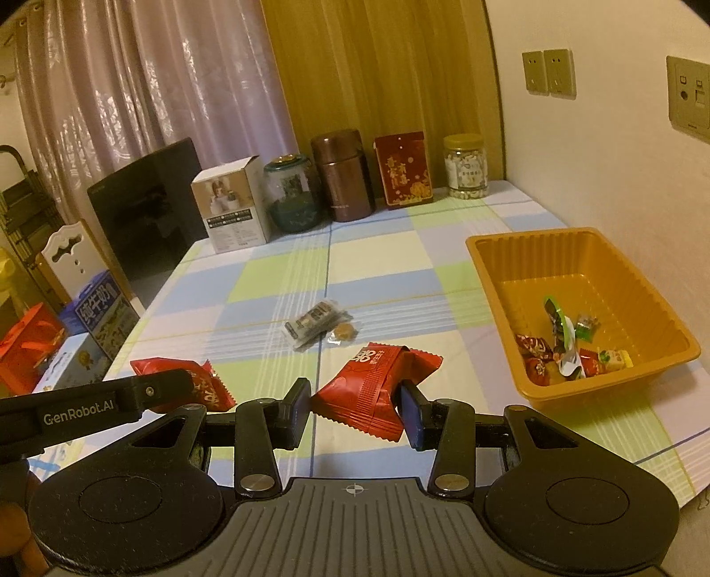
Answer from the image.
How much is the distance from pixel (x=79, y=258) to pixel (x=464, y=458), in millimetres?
approx 1705 mm
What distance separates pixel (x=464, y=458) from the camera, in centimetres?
Pixel (x=464, y=458) sits about 6.6 cm away.
